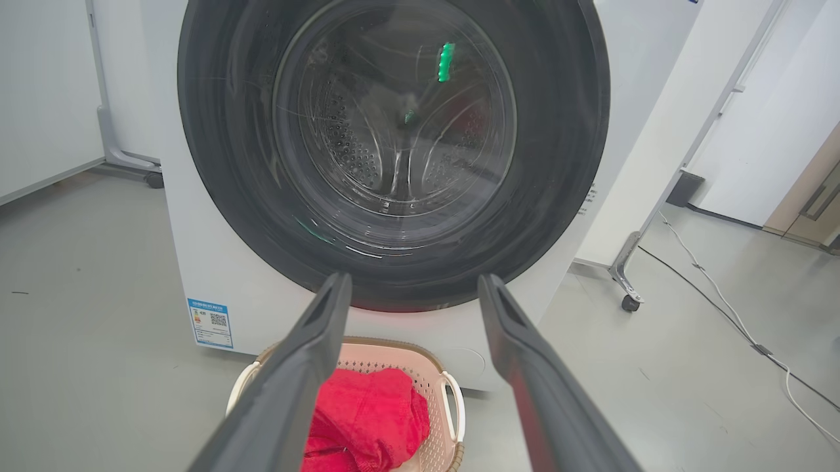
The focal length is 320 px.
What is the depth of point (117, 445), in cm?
38.8
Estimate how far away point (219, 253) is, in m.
0.464
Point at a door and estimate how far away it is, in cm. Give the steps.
Pixel: (558, 131)
Edges: (192, 156), (600, 156)
Apparent size = 600 - 192 = 408 px
Actual size: about 47.4 cm
Depth = focal length * actual size / apparent size = 320 * 47.4 / 408 = 37.2 cm
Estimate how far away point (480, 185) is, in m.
0.430
